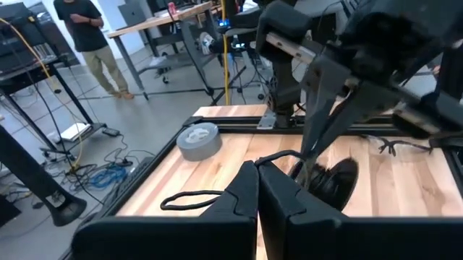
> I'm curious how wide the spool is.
12.4 cm
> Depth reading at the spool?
71.2 cm
